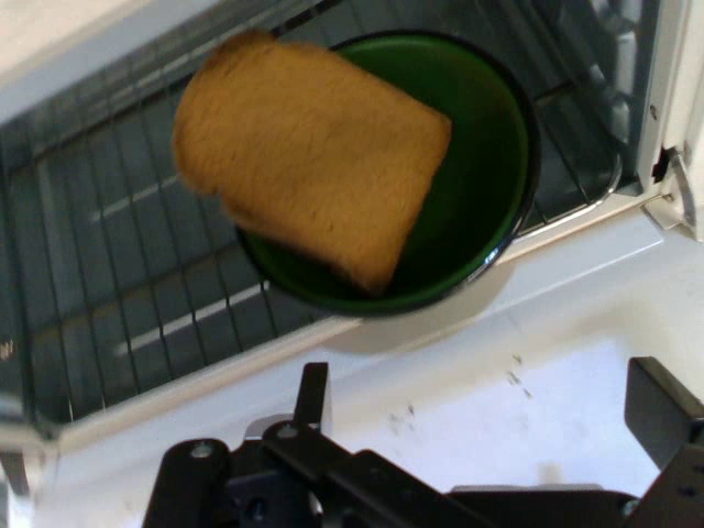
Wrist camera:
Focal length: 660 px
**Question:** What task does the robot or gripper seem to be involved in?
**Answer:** It seems to be putting food into a toaster oven or taking it out.

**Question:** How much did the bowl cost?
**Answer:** The photo can't show what the bowl cost, so I can't tell.

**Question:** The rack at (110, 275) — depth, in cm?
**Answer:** 48 cm

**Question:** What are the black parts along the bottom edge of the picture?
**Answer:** They appear to be the parts of a gripper.

